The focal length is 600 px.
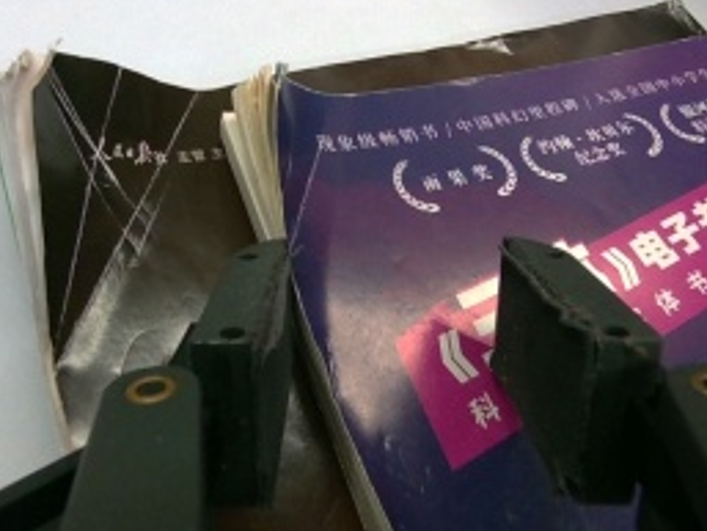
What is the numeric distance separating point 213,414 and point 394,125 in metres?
0.073

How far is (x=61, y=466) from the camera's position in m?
0.066

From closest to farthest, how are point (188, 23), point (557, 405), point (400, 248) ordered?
point (557, 405) < point (400, 248) < point (188, 23)

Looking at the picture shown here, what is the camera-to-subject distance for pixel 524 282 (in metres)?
0.084

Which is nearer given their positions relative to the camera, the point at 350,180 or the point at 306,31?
the point at 350,180

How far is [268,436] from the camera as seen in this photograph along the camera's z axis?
0.246 feet

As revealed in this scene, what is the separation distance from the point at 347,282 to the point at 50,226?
5.1 cm

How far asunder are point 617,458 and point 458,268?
0.042m

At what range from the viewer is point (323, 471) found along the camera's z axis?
0.288ft

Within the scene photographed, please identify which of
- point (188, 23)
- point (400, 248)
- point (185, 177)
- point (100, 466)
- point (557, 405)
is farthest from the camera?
point (188, 23)

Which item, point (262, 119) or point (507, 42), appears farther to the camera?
point (507, 42)

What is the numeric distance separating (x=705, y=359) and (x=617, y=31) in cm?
12.3

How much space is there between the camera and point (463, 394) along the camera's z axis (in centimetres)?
9.3

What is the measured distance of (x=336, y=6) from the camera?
17.6 centimetres

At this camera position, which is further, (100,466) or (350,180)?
(350,180)

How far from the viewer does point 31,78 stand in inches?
4.07

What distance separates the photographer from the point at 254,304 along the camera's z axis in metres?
0.077

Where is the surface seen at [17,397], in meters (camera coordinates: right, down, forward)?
(-0.060, 0.023, 0.106)

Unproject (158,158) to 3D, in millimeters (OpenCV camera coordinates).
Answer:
(-41, -22, 123)

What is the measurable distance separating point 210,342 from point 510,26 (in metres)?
0.159

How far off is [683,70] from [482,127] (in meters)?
0.075

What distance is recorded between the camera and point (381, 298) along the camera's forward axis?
98 millimetres

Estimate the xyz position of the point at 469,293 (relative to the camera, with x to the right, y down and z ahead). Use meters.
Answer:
(0.020, 0.005, 0.101)
